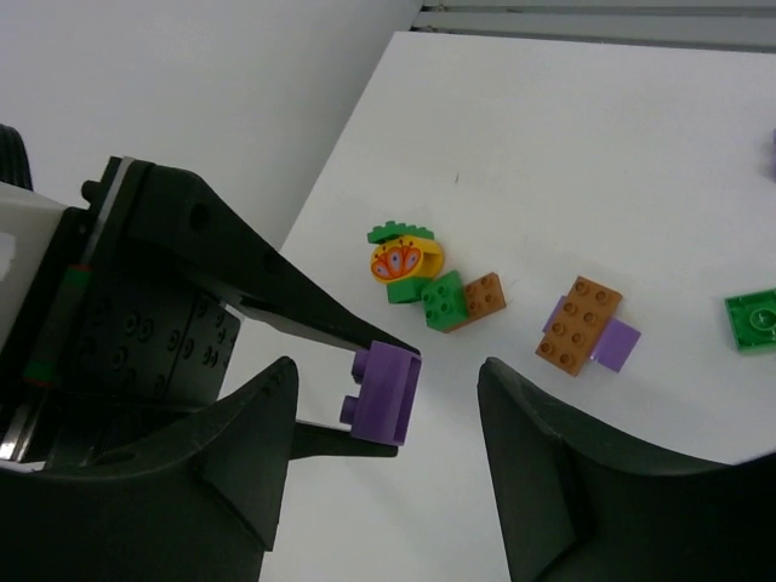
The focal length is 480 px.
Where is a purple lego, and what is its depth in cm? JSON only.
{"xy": [386, 370], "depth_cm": 15.9}
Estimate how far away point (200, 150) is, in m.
0.609
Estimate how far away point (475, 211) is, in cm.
44.5
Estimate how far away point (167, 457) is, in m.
0.074
